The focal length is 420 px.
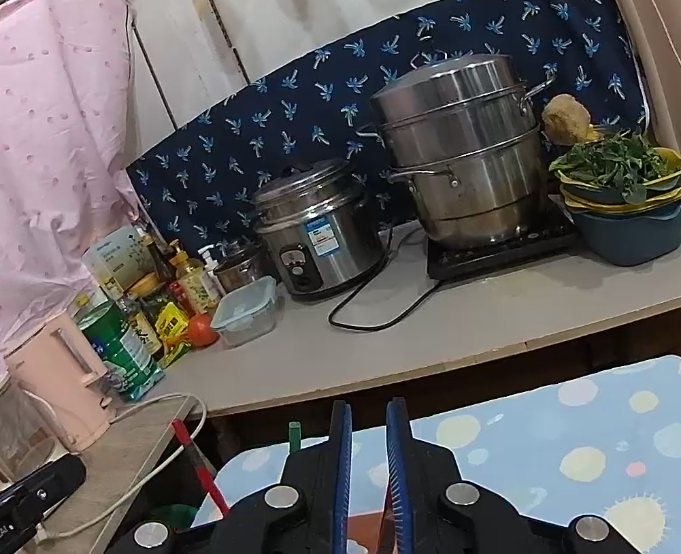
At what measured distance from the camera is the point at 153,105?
118.9 centimetres

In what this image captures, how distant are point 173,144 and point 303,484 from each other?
1.231m

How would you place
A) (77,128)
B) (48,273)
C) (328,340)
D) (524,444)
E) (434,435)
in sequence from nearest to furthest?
(524,444)
(434,435)
(328,340)
(48,273)
(77,128)

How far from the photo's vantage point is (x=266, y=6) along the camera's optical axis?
3.311 feet

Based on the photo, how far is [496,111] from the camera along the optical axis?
1.995ft

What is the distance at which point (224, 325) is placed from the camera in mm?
848

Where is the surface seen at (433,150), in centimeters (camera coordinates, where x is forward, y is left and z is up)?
(66.1, -14.9, 21.0)

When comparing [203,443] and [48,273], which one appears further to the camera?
[48,273]

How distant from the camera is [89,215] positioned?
1053 millimetres

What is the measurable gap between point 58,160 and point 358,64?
0.826 m

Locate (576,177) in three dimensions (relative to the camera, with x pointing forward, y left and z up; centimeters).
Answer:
(55.4, -35.3, 15.8)

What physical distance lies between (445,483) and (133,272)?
4.073 ft

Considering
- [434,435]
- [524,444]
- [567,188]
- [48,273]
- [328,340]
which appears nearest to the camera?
[524,444]

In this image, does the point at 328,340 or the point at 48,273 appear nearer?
the point at 328,340

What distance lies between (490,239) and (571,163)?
7.78 inches

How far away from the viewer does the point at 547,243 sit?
0.659 meters

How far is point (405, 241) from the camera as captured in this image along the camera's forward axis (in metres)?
1.046

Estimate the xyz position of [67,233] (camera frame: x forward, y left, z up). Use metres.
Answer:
(0.977, 0.750, 0.132)

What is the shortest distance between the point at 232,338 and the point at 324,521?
0.832 metres

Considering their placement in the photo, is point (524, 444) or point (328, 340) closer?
point (524, 444)

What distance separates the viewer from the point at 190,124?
3.570 ft

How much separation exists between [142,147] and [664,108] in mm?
1490

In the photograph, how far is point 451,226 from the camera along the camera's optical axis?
71.9cm
